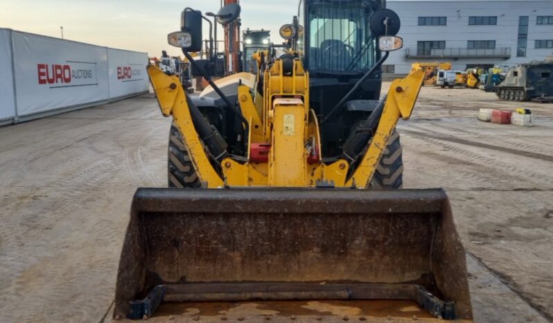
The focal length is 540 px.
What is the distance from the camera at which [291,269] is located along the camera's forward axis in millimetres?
3574

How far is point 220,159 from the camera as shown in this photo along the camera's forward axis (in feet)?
16.7

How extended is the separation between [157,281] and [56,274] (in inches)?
62.7

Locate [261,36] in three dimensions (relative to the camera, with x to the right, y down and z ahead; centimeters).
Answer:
(-58, -486, 2081)

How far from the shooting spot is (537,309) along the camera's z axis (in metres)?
3.98

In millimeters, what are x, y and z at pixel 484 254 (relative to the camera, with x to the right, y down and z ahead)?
(1996, 890, 5148)

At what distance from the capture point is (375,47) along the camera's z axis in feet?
20.3

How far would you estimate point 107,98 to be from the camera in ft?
84.5

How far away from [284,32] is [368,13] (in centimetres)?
115

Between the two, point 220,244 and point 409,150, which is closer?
point 220,244

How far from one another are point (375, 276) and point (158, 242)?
1.46 m

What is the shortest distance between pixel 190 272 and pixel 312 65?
11.0ft

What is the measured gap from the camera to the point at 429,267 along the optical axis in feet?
11.6

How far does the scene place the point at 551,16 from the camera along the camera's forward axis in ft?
221

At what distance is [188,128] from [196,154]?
26 cm

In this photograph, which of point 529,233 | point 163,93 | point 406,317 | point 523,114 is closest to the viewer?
point 406,317

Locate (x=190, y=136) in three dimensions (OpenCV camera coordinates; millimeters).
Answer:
(-787, -226, 4922)

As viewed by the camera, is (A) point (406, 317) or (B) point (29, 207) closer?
(A) point (406, 317)

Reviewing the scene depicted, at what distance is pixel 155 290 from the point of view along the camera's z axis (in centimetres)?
333

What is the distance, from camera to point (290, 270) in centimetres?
358

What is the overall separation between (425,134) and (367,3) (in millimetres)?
9451

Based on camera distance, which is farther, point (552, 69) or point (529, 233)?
point (552, 69)

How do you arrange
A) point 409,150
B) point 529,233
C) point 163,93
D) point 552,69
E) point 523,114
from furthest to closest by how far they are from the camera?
1. point 552,69
2. point 523,114
3. point 409,150
4. point 529,233
5. point 163,93
